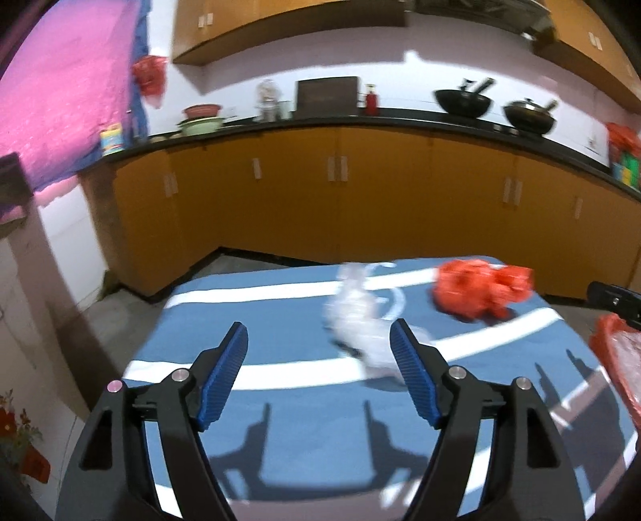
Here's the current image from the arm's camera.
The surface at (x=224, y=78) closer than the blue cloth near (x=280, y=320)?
No
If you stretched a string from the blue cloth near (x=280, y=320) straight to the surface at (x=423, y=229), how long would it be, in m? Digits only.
0.894
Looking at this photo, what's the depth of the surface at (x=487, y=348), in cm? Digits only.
21.3
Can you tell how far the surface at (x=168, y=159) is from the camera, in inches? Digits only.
38.0
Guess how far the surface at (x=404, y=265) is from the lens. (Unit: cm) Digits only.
37.0
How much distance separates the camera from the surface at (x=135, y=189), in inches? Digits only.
33.1
